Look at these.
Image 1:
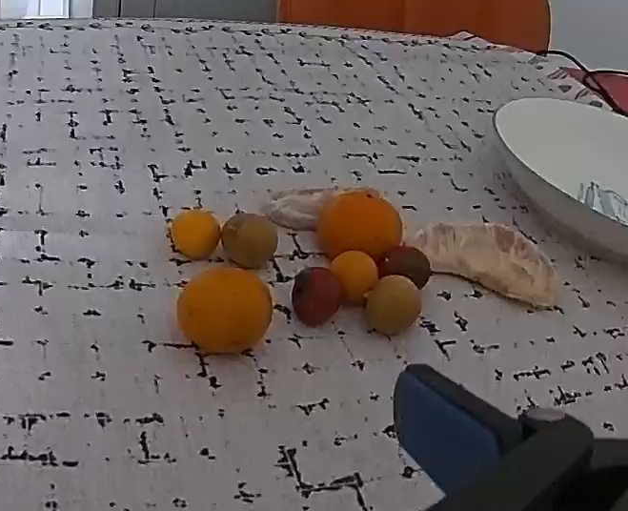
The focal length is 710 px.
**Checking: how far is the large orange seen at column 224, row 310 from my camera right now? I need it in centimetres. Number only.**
28.2

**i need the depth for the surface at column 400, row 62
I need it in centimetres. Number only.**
63.1

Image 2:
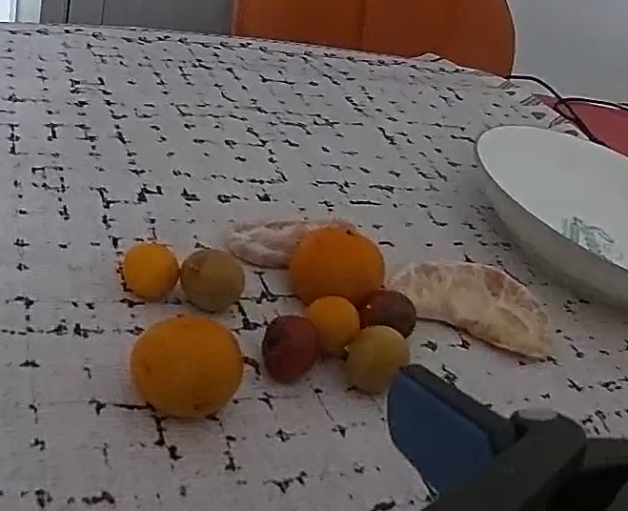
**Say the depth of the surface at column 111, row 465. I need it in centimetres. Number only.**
21.9

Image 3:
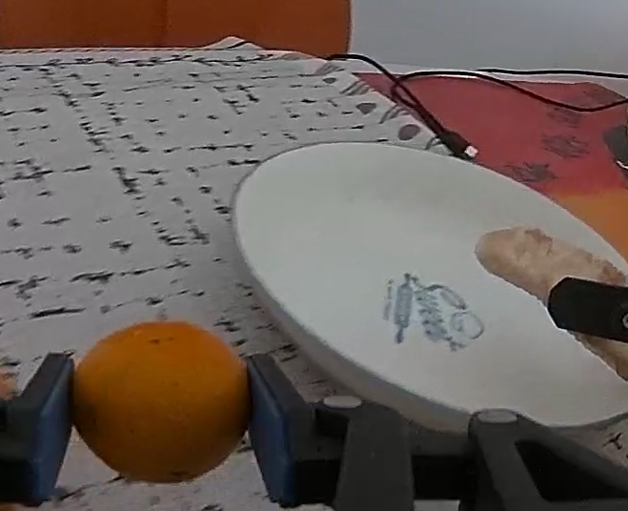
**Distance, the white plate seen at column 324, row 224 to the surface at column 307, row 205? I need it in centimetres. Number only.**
1.2

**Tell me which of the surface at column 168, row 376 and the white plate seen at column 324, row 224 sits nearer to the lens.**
surface at column 168, row 376

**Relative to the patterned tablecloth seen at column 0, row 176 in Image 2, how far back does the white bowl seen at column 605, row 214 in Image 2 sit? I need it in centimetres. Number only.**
15.8

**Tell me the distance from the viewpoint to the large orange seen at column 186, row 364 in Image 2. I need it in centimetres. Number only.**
23.6

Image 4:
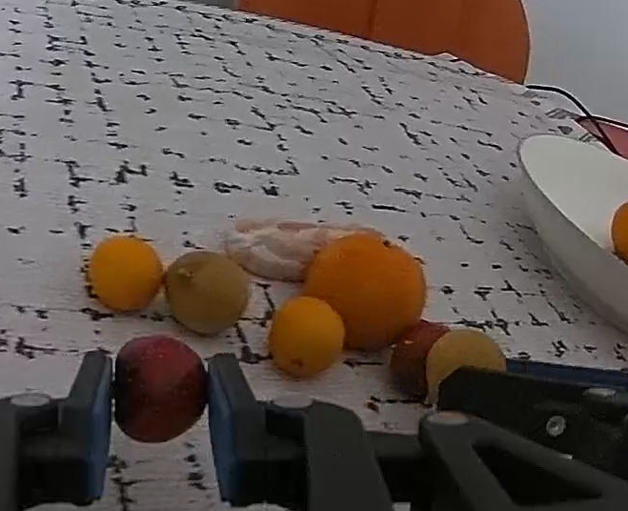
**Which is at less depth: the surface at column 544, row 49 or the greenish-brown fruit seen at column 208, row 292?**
greenish-brown fruit seen at column 208, row 292

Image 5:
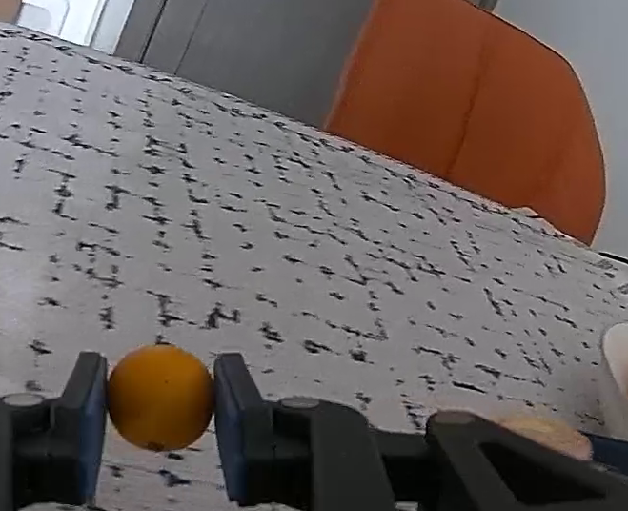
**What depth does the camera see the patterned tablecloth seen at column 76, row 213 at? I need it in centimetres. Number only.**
28.7

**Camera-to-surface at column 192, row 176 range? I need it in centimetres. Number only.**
37.8

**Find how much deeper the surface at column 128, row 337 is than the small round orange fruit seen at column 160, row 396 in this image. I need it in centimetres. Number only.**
11.4

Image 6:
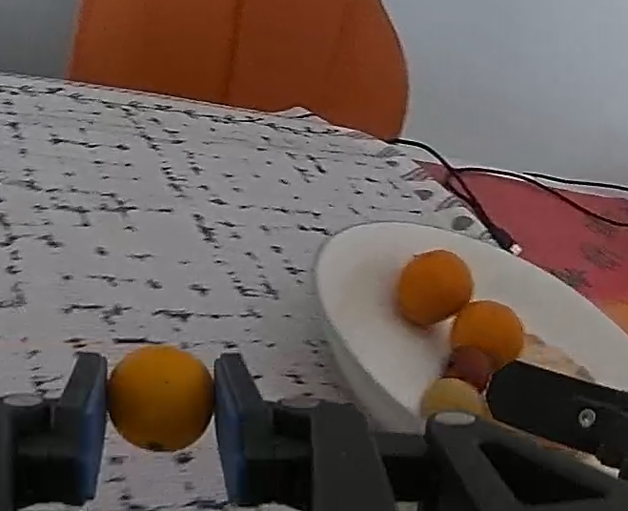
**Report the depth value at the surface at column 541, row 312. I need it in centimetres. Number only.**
39.2

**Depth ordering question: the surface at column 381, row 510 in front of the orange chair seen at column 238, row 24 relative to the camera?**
yes

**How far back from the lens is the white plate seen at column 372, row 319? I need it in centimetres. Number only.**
33.8

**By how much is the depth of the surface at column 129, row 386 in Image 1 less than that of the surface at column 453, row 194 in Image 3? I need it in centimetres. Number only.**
11.0

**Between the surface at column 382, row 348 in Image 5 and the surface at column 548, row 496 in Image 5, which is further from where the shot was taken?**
surface at column 382, row 348 in Image 5

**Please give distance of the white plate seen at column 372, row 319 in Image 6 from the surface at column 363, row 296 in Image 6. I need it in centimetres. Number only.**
1.2

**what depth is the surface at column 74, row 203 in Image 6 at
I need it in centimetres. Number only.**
34.9

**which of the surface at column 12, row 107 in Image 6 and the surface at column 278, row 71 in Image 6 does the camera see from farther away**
surface at column 278, row 71 in Image 6

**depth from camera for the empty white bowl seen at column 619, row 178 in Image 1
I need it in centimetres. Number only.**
51.4

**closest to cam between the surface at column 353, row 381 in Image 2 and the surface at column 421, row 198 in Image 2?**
surface at column 353, row 381 in Image 2

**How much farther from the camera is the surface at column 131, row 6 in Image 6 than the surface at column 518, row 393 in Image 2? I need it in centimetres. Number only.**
37.6

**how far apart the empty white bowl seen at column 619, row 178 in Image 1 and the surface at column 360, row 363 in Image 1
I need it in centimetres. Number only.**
31.8

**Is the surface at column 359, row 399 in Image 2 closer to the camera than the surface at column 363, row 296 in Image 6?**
yes

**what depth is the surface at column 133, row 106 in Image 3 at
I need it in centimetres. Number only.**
42.7

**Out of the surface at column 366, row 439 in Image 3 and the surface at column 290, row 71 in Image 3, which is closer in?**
surface at column 366, row 439 in Image 3

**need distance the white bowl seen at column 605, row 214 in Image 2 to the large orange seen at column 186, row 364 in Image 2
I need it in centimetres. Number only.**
36.9

